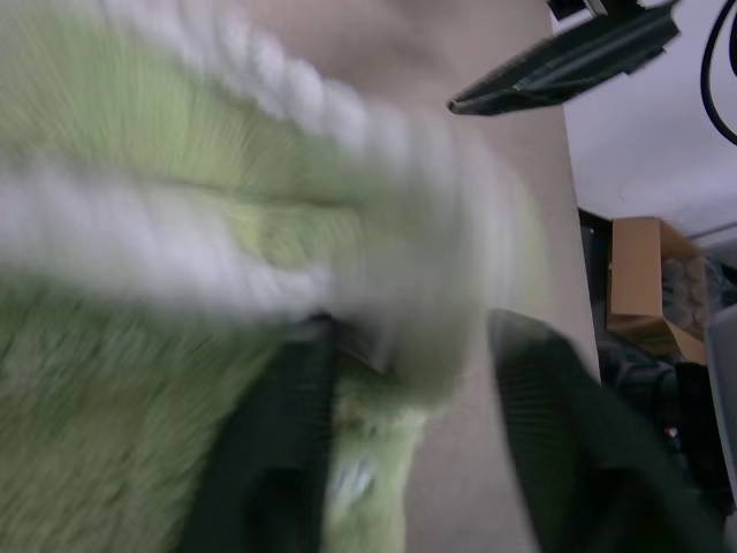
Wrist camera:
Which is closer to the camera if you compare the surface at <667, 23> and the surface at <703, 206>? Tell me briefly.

Looks like the surface at <667, 23>.

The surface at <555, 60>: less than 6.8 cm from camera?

no

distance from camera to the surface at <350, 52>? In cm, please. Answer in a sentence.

The surface at <350, 52> sits about 18.7 cm away.

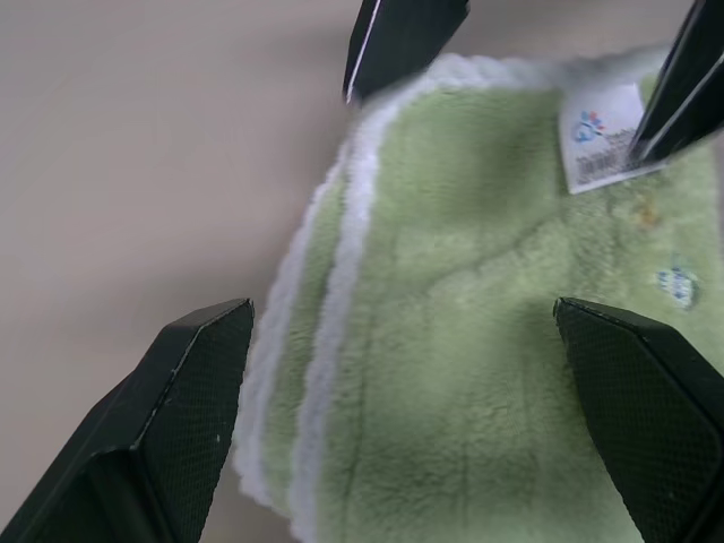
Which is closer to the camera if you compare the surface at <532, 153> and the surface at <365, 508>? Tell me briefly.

Looks like the surface at <365, 508>.

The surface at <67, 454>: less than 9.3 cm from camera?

yes

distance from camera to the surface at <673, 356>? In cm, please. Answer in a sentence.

The surface at <673, 356> sits about 6.9 cm away.

